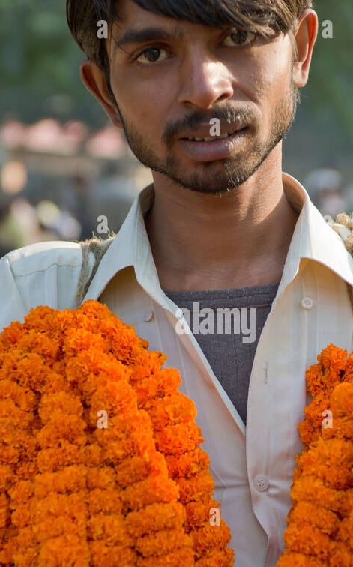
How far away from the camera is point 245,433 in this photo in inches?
84.8

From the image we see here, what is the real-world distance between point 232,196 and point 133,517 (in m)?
0.77

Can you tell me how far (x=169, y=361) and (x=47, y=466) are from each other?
17.0 inches

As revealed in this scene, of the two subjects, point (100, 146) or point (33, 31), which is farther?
point (100, 146)

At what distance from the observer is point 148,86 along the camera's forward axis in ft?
7.25

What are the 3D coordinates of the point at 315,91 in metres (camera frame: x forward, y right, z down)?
(14.73, 1.99, -2.73)

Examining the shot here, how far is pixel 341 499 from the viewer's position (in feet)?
6.37

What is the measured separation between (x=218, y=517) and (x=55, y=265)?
28.8 inches

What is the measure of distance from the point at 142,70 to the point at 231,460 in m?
0.86

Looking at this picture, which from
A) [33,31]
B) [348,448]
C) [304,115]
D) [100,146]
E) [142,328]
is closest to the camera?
[348,448]

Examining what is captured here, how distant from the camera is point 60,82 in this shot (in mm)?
14008

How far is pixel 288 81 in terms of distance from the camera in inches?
90.9

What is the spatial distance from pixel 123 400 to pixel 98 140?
31192 millimetres

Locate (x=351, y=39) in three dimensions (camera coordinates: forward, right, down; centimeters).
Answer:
(1257, 213, -297)

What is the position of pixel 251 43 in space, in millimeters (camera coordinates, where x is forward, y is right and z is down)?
(2206, 160, -509)

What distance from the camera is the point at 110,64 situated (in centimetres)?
234

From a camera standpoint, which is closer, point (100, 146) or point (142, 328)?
point (142, 328)

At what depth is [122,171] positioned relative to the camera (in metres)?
26.1

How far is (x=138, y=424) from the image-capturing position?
6.55 ft

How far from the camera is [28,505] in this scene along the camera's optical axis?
197 cm

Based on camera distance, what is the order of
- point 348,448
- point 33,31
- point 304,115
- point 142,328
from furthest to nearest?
point 304,115 > point 33,31 > point 142,328 > point 348,448

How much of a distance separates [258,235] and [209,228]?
12cm
